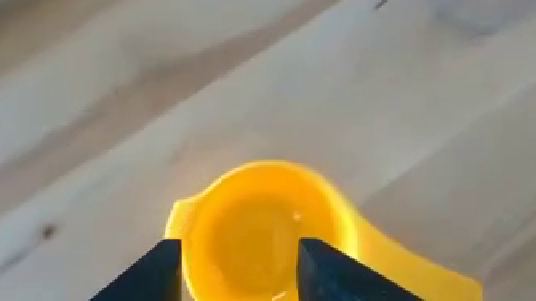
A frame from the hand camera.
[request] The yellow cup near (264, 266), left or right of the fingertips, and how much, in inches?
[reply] right by 0.8 inches
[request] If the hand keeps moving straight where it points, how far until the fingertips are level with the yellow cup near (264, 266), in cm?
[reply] about 11.6 centimetres
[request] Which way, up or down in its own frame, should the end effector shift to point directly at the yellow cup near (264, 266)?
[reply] down
